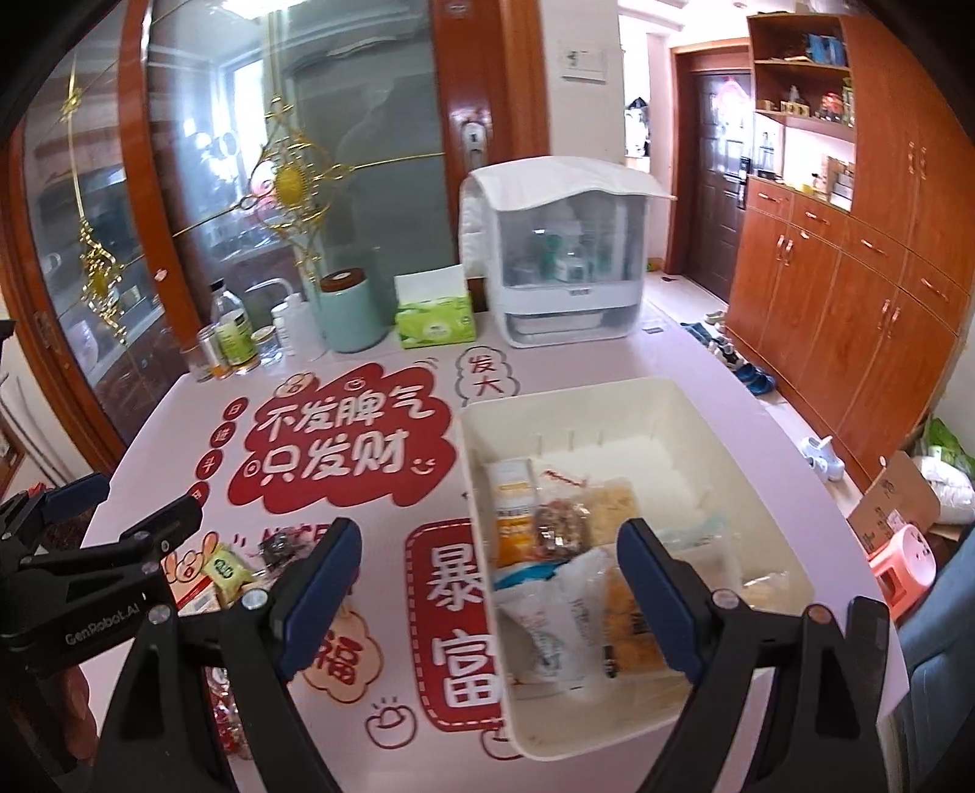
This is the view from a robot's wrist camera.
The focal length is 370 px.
Query: Hooking the white bin at (673, 432) and towing it leftward across the picture would take it which way, away from the centre or toward the centre?
Result: toward the centre
Query: Taking image rows numbered from the top, is the row of the orange cracker pack at (634, 623) minus the row of the pale yellow crumbly pack at (610, 501) negative or positive?
Result: positive
Query: When painting this scene from back to front, would the orange cracker pack at (634, 623) be painted after the pale yellow crumbly pack at (610, 501)?
Result: yes
Query: If the orange cracker pack at (634, 623) were perfectly sharp in this shot, would any blur on the pale yellow crumbly pack at (610, 501) come from it being in front of the focus or behind the focus?
Result: behind the focus
